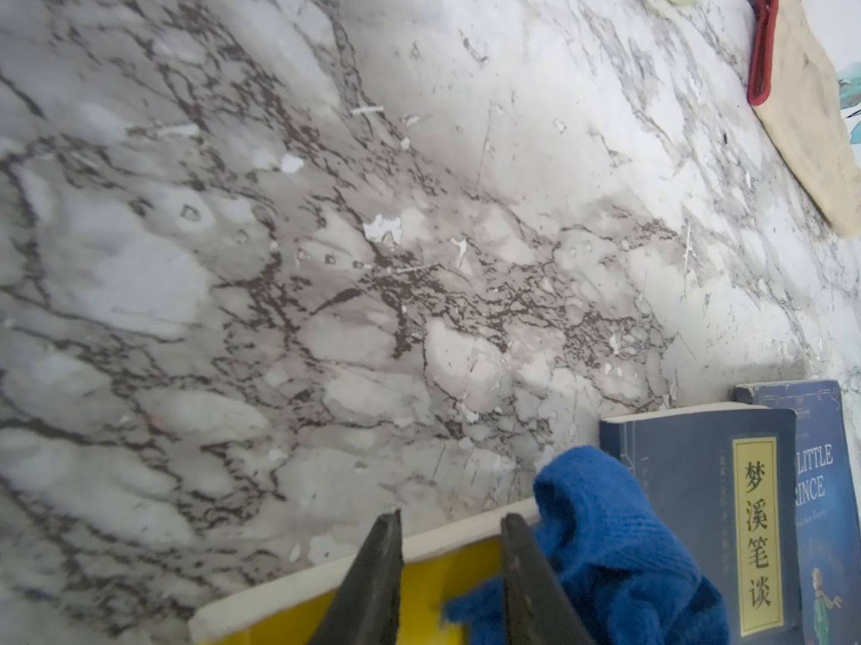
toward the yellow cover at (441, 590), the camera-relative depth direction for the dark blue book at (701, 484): closer
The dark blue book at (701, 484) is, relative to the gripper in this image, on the right.
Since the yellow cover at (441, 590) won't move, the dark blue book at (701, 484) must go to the left in the image to meet it.
